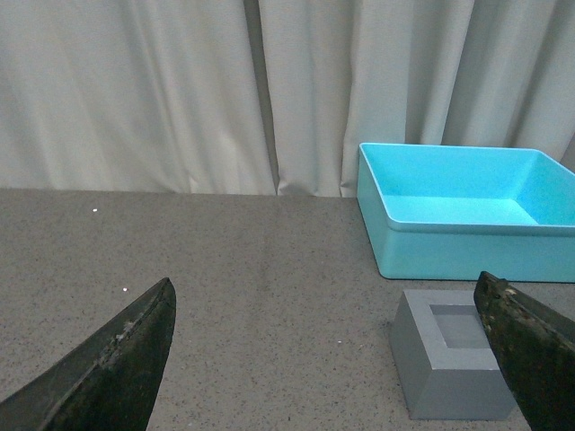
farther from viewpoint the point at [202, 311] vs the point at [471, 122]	the point at [471, 122]
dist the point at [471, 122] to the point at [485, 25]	14.9 centimeters
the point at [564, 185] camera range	56.1 centimeters
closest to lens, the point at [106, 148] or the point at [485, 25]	the point at [485, 25]
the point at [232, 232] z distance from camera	57.2 centimeters
